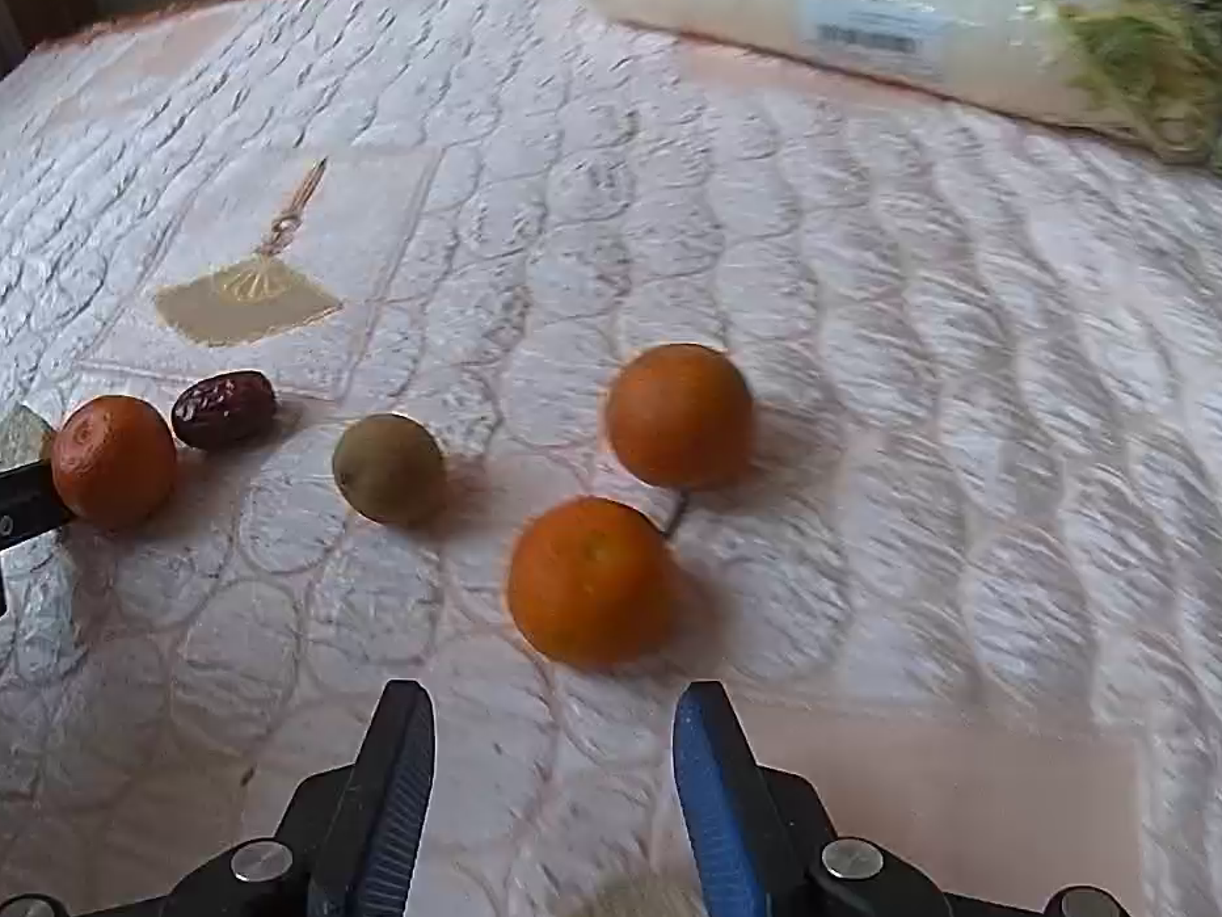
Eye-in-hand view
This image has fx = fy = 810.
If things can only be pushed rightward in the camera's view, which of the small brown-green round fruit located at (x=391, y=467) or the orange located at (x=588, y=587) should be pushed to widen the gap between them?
the orange
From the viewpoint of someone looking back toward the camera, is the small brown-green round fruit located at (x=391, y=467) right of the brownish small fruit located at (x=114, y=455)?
no
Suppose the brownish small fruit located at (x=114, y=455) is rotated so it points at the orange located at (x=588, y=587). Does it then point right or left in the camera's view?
right
